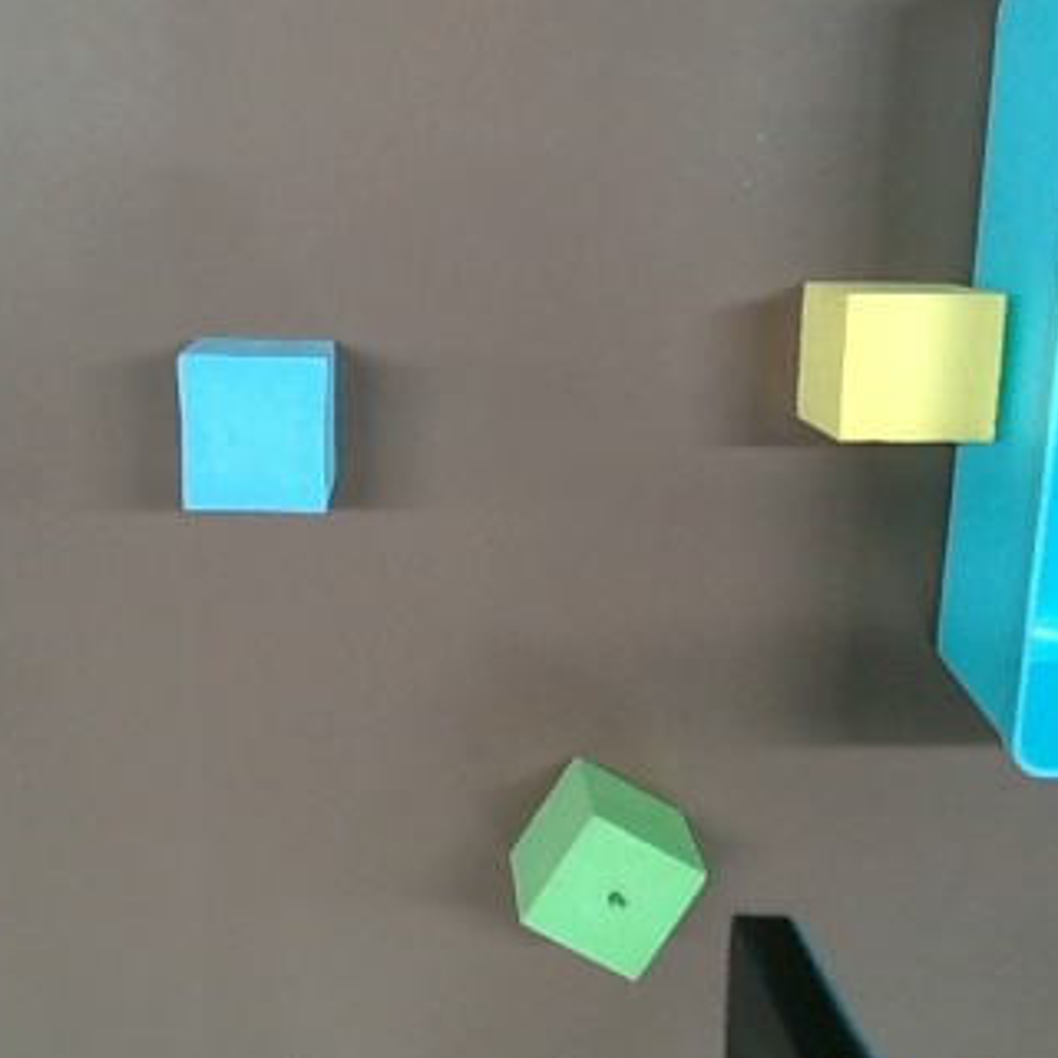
- With scissors working down from the picture's top, which of the green cube located at x=606, y=861 or the yellow cube located at x=897, y=358 do they reach first?
- the yellow cube
- Held up as a printed transparency and seen from its reverse side, which side of the yellow cube located at x=897, y=358 would the green cube located at x=606, y=861 be on, left or right?
- right
- Which side of the yellow cube located at x=897, y=358 would you tap to send it away from the middle of the picture, right or left?
- left
- After turning the picture upside down, would the yellow cube located at x=897, y=358 end up nearer the bottom edge than the green cube located at x=606, y=861?
- yes
